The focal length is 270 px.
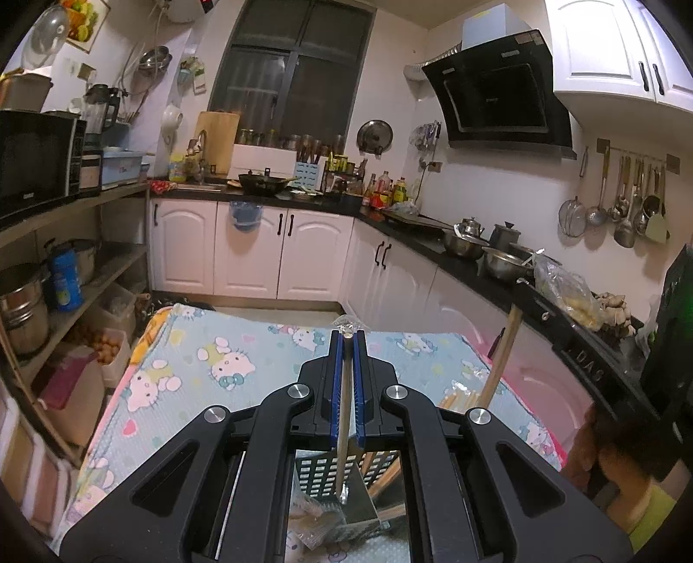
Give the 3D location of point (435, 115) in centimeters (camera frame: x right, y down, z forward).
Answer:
(68.7, -123.1, 169.1)

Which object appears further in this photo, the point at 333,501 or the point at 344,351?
the point at 333,501

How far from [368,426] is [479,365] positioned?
2.063ft

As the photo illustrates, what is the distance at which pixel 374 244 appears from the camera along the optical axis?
1352 mm

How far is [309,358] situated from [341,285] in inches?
49.41

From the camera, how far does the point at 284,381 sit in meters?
0.426

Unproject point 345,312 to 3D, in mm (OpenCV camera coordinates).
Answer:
(-4, 227, 1704)

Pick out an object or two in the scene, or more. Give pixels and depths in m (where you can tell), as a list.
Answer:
- dark perforated utensil basket [323,471]: 0.207 m
- thin wrapped chopstick [344,428]
- Hello Kitty cloth [225,359]: 0.435 m

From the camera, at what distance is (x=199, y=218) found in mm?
1296

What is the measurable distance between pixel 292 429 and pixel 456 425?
0.050 meters

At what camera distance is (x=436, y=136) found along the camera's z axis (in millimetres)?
1689

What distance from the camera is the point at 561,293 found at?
46.9cm

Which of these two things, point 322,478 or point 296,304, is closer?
point 322,478

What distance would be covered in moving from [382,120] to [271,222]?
1.280 meters

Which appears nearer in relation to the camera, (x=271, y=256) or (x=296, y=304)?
(x=271, y=256)

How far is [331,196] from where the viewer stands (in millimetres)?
1848

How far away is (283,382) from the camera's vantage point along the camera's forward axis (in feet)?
1.388

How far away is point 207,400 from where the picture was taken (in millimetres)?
339
